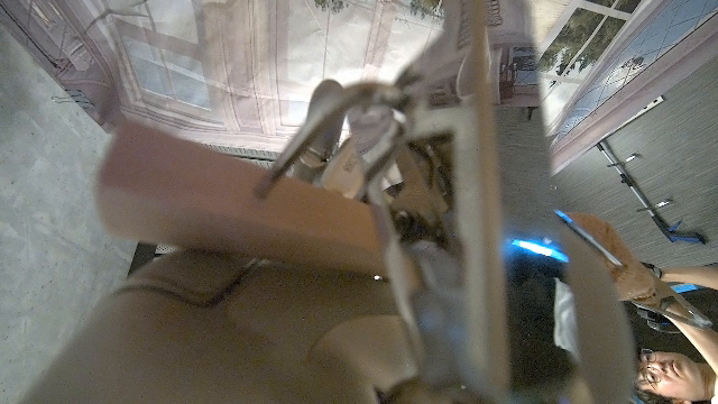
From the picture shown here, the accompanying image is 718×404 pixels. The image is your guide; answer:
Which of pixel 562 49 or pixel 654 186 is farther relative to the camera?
pixel 654 186

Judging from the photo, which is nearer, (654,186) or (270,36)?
(270,36)

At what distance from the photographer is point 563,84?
60.5 cm

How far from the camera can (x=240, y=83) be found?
568 mm

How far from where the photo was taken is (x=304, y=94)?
590mm

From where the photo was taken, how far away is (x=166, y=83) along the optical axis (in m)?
0.59

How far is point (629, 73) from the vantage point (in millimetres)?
678

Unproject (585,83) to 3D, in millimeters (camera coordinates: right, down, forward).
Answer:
(559, -297, 630)

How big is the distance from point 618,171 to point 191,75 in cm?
226.9

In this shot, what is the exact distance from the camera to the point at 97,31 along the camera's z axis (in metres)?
0.53

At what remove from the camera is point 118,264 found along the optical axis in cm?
106.0

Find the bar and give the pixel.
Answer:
(242, 208)

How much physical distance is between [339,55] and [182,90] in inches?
15.60

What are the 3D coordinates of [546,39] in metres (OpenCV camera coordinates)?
(0.379, -0.326, 0.515)

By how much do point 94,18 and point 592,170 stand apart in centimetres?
242.8

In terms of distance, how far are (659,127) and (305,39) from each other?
198.1cm

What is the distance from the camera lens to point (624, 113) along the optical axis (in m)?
0.76

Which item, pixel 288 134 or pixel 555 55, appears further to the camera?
pixel 288 134
